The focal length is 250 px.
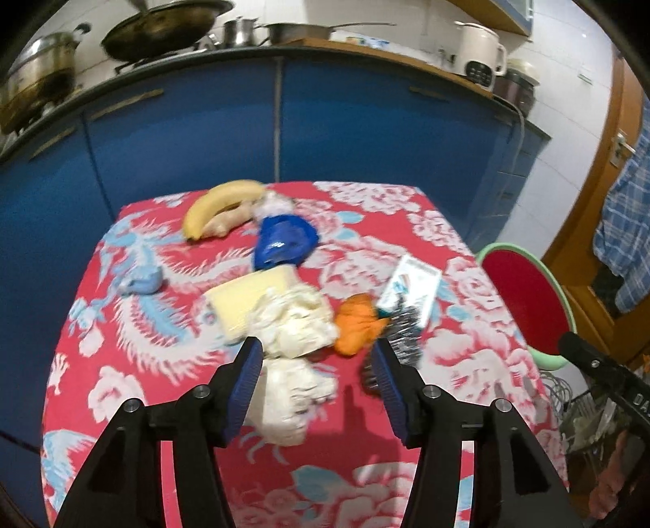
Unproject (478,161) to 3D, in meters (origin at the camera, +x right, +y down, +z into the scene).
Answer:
(0.553, -0.405, 0.676)

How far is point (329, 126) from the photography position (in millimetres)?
457

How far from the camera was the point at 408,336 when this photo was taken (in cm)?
17.8

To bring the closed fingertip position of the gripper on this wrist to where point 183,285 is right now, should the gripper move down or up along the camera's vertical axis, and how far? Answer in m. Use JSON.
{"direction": "up", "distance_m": 0.027}

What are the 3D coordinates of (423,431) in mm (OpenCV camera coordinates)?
(32, 48, 63)

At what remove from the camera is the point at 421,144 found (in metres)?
0.563

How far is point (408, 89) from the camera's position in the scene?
432mm

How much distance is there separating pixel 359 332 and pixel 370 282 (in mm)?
81

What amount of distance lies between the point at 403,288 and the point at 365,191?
0.234 metres

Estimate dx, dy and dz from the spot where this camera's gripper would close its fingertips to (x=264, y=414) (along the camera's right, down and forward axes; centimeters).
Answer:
(-3.4, 5.1, 0.9)

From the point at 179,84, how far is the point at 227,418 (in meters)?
0.484

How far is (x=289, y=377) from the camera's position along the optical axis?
0.147 meters

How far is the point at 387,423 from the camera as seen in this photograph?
0.168 m

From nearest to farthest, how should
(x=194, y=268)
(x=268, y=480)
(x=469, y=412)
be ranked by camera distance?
(x=469, y=412), (x=268, y=480), (x=194, y=268)

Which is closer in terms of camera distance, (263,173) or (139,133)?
(139,133)

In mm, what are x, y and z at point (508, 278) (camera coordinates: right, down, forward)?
(384, 0, 403)

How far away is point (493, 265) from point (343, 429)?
409mm

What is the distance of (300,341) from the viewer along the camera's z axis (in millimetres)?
172

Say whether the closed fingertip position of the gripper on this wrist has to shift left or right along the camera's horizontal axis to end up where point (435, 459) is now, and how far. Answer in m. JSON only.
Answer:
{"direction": "right", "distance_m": 0.030}

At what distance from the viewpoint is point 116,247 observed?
10.94 inches

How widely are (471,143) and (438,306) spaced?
0.678 m

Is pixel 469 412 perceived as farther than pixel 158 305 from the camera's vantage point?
No

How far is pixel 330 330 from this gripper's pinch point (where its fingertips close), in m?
0.051

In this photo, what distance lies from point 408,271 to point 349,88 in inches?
16.07

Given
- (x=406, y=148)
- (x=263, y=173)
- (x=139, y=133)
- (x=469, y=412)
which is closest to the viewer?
(x=469, y=412)

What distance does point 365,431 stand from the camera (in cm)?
16.3

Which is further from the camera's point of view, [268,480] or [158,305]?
[158,305]
